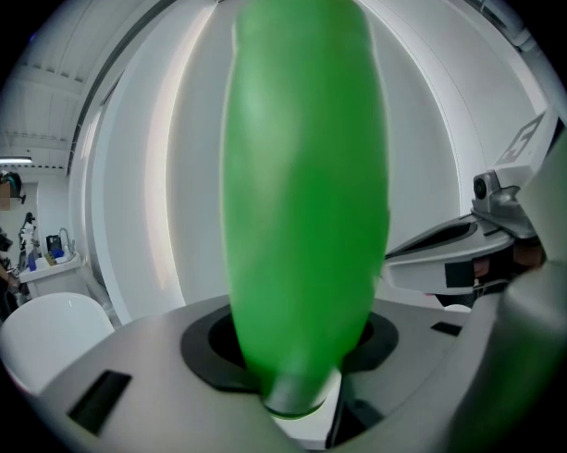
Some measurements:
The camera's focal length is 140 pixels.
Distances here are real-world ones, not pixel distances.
Pixel x=182, y=272 to pixel x=164, y=247, how far?
89 millimeters
Pixel x=206, y=192 to pixel x=170, y=259, how far?
240 millimeters
Pixel x=411, y=222 to pixel x=219, y=157, how far?
417 millimeters
How far from the camera would you say pixel x=182, y=272 is?
348 millimeters
Given pixel x=195, y=204 and pixel x=411, y=222, return the one farther from the camera.
pixel x=195, y=204
Now determine: pixel x=206, y=192 or pixel x=170, y=259, which is farther from the camera?
pixel x=170, y=259
